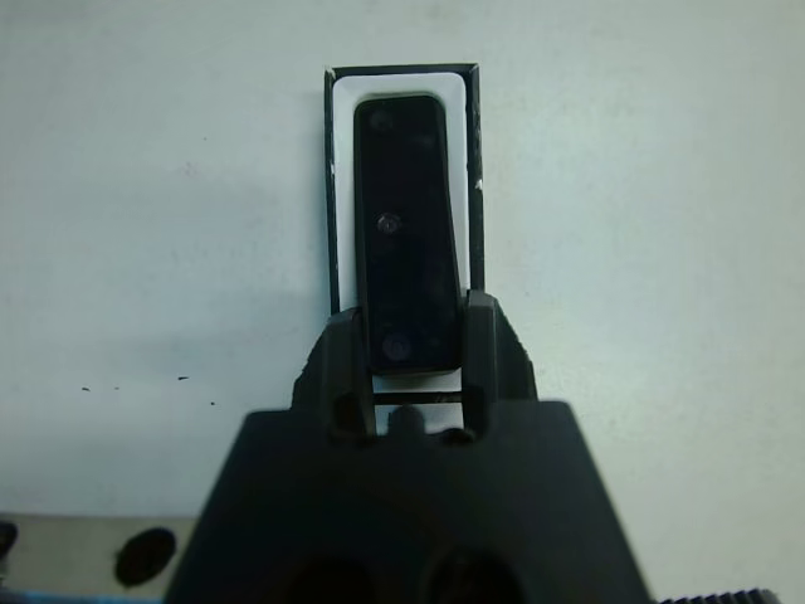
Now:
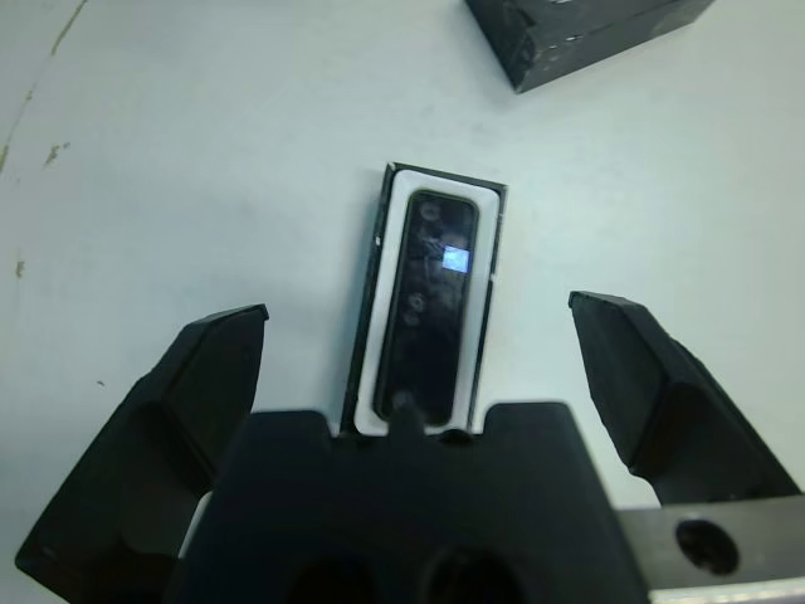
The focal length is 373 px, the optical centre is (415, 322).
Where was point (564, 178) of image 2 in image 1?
[548, 49]
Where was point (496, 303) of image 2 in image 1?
[488, 217]
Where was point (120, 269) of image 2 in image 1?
[71, 266]
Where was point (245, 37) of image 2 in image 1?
out of view
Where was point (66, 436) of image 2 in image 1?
[62, 448]
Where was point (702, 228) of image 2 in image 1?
[732, 79]
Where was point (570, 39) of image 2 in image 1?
out of view
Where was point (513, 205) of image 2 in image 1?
[491, 97]
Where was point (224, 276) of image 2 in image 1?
[177, 250]
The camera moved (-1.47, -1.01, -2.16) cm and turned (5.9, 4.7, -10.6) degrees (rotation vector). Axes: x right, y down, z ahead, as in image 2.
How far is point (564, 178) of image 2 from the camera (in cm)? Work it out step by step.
Match in image 1: (548, 49)
Lens distortion: small
With the camera's turn undone = (548, 49) rotated by (-5.9, -4.7, 10.6) degrees = (547, 134)
Disparity in y = 134 − 178 = -44 px
Pixels from centre = 134 − 322 = -188 px
Depth = (focal length × move down − pixels from centre × move ahead) / disparity = (373 × (-1.01) − (-188) × (-2.16)) / (-44) = (-376.73 − 406.08) / (-44) = -782.81 / (-44) = 17.8 cm
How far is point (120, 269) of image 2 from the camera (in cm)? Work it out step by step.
Match in image 1: (71, 266)
Lens distortion: small
With the camera's turn undone = (71, 266) rotated by (-5.9, -4.7, 10.6) degrees = (32, 233)
Disparity in x = 32 − 120 = -88 px
Pixels from centre = 32 − 415 = -383 px
Depth = (focal length × move right − pixels from centre × move ahead) / disparity = (373 × (-1.47) − (-383) × (-2.16)) / (-88) = (-548.31 − 827.28) / (-88) = -1375.59 / (-88) = 15.6 cm
